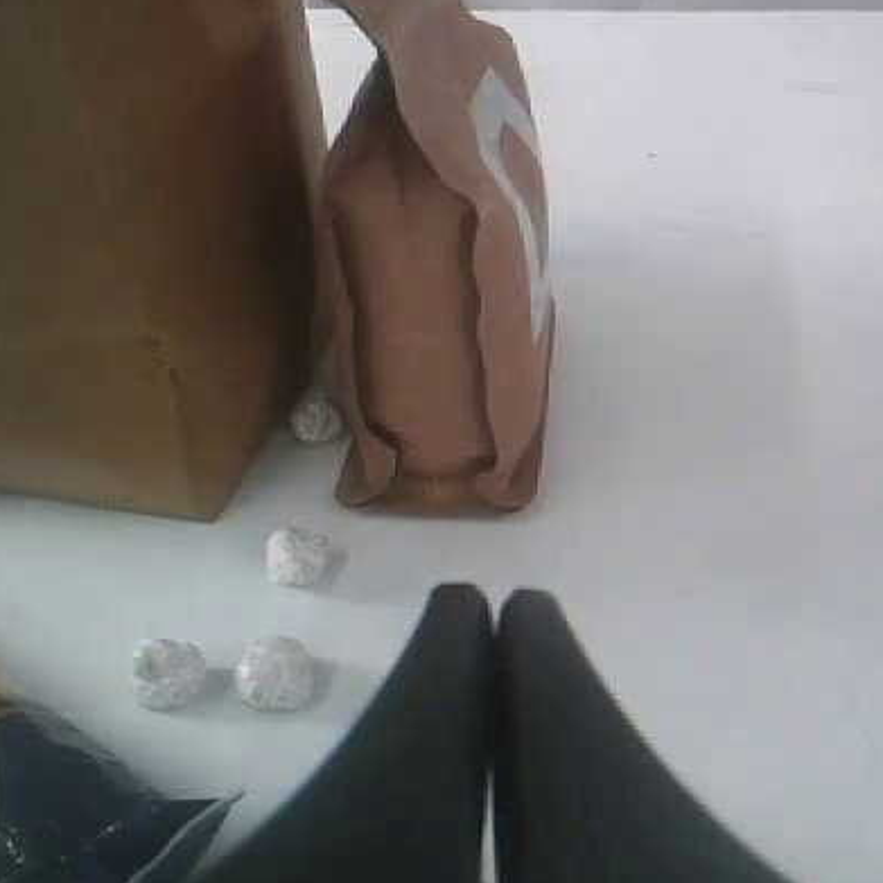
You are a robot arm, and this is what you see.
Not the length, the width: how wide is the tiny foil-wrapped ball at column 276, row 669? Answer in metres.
about 0.022 metres
